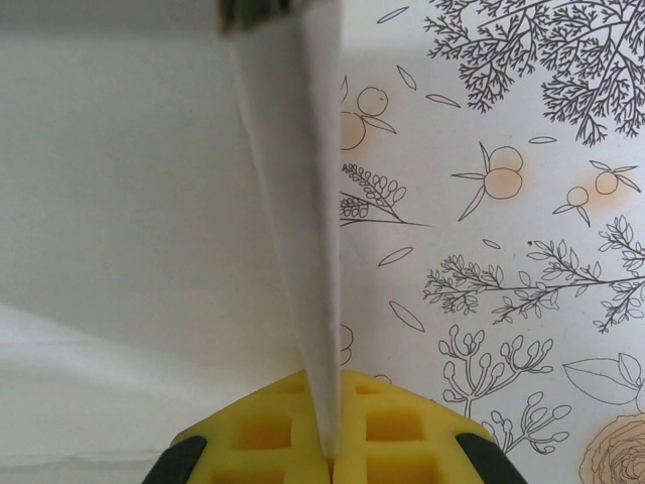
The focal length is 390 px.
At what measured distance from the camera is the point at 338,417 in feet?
0.23

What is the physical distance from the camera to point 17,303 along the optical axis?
115 mm

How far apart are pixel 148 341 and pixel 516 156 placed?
0.12 metres

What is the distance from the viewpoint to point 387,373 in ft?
0.39

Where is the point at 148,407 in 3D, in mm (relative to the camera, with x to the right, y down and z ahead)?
(-54, 51, 120)

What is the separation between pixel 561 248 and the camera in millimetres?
115

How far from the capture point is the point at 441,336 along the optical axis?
118mm

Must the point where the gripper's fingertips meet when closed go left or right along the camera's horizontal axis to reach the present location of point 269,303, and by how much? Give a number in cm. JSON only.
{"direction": "left", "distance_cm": 1.7}

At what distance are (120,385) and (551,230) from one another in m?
0.14

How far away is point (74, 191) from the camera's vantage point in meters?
0.11

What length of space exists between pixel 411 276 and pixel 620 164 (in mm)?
68

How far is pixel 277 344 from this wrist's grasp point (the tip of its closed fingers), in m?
0.03

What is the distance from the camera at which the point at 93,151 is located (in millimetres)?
108

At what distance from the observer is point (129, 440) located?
0.399 feet

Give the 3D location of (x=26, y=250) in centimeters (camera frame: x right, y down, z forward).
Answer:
(-8.6, 0.3, 11.2)

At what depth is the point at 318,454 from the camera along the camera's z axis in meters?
0.06

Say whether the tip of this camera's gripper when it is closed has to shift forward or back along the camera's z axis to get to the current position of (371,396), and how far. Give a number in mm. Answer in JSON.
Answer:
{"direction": "back", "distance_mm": 17}

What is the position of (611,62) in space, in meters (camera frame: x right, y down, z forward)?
(0.080, -0.050, 0.108)

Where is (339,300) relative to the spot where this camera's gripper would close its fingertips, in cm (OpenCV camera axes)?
(0.3, -1.8, 2.3)

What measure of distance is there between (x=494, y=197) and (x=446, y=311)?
0.118ft

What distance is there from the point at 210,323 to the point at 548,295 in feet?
0.33

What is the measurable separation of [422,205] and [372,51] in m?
0.04
